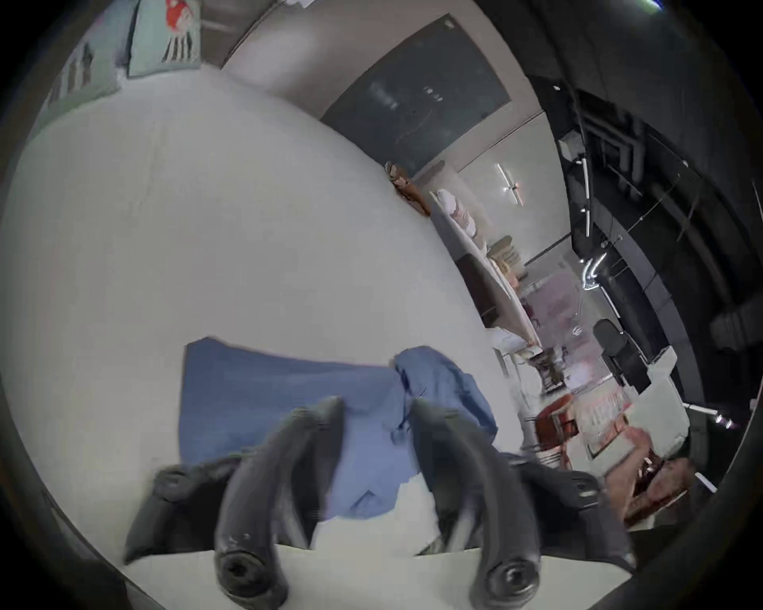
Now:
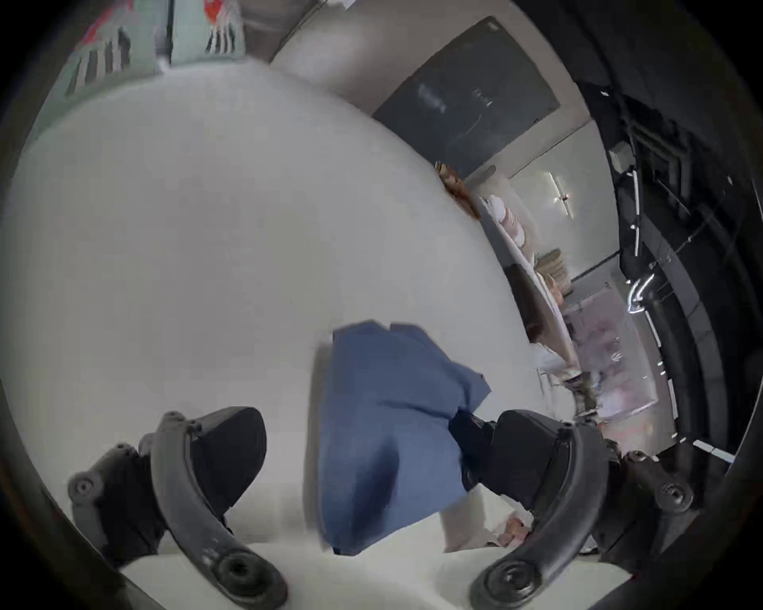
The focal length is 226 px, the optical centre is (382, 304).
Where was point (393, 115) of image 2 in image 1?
[341, 118]
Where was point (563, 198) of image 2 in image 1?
[512, 187]
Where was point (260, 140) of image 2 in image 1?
[221, 166]
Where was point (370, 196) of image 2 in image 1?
[328, 213]
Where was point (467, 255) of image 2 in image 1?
[421, 256]
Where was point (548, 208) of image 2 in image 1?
[497, 198]
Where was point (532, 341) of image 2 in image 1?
[489, 326]
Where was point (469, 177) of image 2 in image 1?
[418, 173]
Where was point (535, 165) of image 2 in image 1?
[484, 157]
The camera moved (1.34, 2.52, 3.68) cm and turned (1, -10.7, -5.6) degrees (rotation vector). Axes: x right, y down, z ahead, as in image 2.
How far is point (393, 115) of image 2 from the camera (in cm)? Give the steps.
Match in image 1: (341, 118)
Lens distortion: too large to triangulate
Estimated depth ≈ 198.5 cm
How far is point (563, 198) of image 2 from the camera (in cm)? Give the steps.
Match in image 1: (512, 187)
Lens distortion: too large to triangulate
Estimated depth ≈ 261.6 cm
